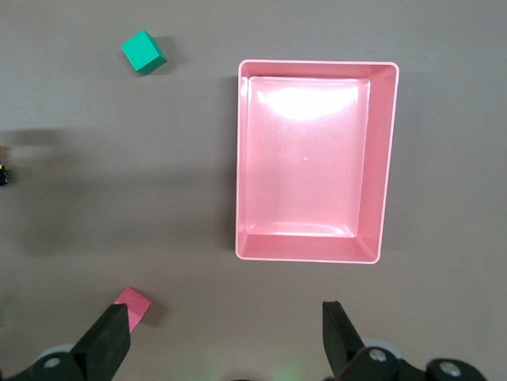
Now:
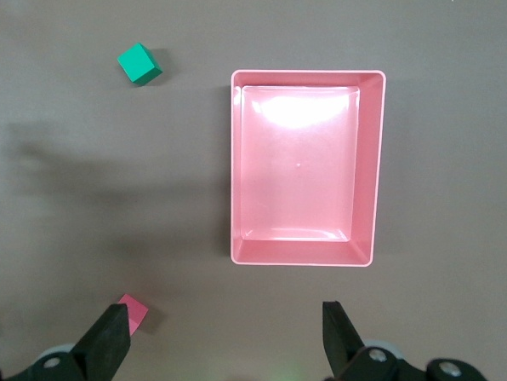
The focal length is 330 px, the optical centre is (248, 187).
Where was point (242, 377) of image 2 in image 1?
[244, 371]
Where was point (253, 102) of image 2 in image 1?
[259, 93]
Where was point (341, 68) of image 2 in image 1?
[352, 59]
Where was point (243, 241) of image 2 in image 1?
[248, 236]
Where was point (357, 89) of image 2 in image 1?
[368, 82]
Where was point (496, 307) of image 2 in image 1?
[502, 306]
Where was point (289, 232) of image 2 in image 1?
[294, 227]
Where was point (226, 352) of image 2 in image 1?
[229, 346]
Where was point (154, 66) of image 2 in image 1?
[159, 54]
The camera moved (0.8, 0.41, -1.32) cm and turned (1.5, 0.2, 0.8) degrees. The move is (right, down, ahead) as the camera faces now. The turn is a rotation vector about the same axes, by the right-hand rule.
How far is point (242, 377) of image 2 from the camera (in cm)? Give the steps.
In image 1: (244, 371)
Lens distortion: small
Without the rotation = (244, 371) rotated by (-1.5, -0.2, -0.8) degrees = (245, 383)
Shift in y = 383 - 377 = 6 px, too small to triangulate
Depth by eye ≈ 73.3 cm
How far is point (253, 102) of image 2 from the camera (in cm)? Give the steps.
In image 1: (259, 93)
Lens distortion: small
Without the rotation = (259, 93) rotated by (-1.5, -0.2, -0.8) degrees = (257, 102)
Shift in x = 257 - 253 = 4 px, too small to triangulate
Depth by eye ≈ 61.9 cm
